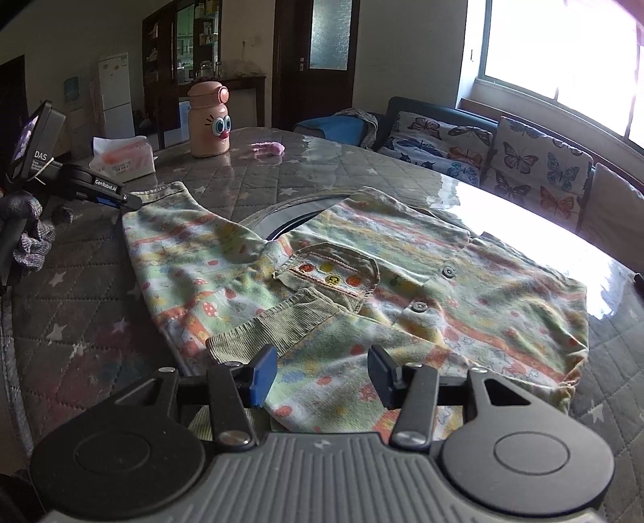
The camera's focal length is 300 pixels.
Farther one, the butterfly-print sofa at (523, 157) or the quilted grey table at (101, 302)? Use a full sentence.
Depth comparison of the butterfly-print sofa at (523, 157) and the quilted grey table at (101, 302): the farther is the butterfly-print sofa.
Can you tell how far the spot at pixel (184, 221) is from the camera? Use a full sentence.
Relative to the camera, the spot at pixel (184, 221) sits at a depth of 31.6 cm.
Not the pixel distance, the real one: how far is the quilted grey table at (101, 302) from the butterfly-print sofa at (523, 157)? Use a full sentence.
The real-world distance between the quilted grey table at (101, 302) and the butterfly-print sofa at (523, 157) is approximately 179.6 cm.
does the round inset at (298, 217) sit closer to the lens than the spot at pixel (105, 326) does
no
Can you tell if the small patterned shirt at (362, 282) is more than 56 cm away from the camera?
no
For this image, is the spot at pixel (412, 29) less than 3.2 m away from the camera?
yes
